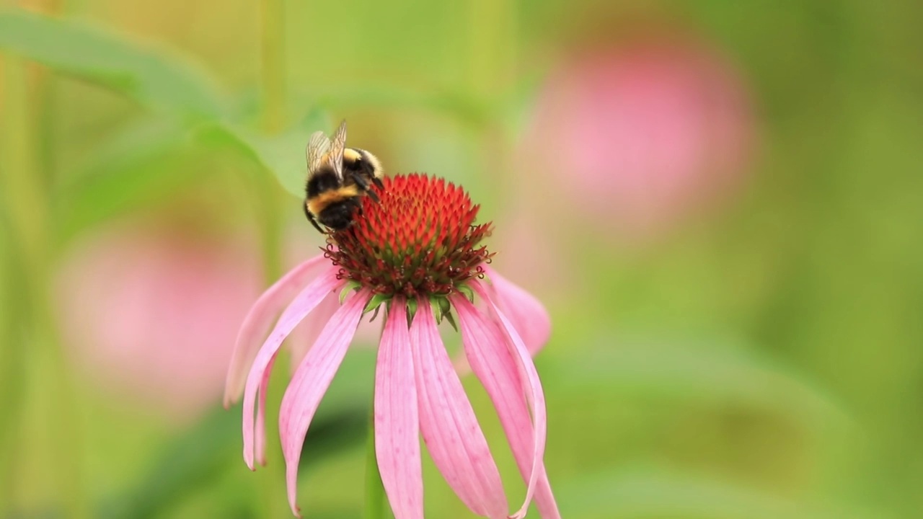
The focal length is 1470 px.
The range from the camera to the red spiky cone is 267mm.
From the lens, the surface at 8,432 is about 337mm away.
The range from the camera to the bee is 275mm.
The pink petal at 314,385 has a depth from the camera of 240mm.
